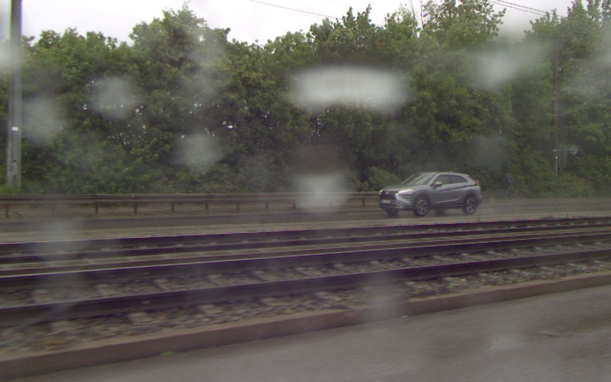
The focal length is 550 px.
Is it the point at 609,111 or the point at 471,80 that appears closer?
the point at 471,80

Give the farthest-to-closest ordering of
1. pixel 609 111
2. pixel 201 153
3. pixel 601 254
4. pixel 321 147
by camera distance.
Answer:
pixel 609 111
pixel 321 147
pixel 201 153
pixel 601 254

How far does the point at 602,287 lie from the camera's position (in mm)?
7391

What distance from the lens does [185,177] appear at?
2332 centimetres

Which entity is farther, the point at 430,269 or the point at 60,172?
the point at 60,172

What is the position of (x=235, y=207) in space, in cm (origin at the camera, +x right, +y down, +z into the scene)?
(-272, 60, 2111)

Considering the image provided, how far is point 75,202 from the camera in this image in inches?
682

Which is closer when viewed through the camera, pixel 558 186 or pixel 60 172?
pixel 60 172

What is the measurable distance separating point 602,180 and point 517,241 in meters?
39.4

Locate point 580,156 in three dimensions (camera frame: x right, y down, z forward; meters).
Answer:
(21.74, -2.69, 44.02)

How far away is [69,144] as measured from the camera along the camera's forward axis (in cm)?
2157

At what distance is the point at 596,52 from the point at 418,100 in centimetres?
2502

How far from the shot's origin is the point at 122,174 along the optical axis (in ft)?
71.5

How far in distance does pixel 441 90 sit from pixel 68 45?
20895 millimetres

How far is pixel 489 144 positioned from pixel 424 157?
5.33m

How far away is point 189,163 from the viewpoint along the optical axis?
2393 cm

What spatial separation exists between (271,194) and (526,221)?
9.71 m

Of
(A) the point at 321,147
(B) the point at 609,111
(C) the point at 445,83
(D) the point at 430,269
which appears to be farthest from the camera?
(B) the point at 609,111

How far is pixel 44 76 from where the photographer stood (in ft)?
72.3

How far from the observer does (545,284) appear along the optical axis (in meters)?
6.91

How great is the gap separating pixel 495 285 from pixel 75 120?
63.0ft

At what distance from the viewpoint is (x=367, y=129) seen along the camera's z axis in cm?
2939

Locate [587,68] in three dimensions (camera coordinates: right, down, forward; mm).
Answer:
(26285, -10991, 51573)
